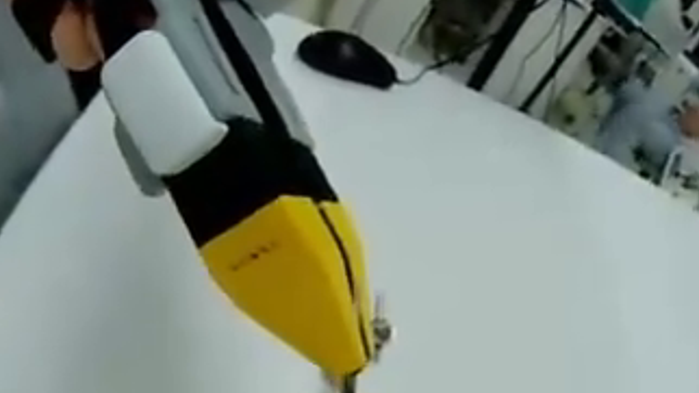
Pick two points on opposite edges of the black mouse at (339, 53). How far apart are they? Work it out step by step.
True span ≈ 10.8 cm
Opposite edges: (302, 41), (397, 73)
Span in pixels = √((397 − 302)² + (73 − 41)²) = 100 px
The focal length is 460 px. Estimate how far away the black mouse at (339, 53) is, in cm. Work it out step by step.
Distance = focal length × true span ÷ span in pixels = 460 × 10.8 ÷ 100 = 49.7 cm
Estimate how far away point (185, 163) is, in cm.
10.0
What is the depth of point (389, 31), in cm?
177.3
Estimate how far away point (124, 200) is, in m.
0.278
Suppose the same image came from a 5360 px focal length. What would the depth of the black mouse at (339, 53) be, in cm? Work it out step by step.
Distance = focal length × true span ÷ span in pixels = 5360 × 10.8 ÷ 100 = 578.9 cm
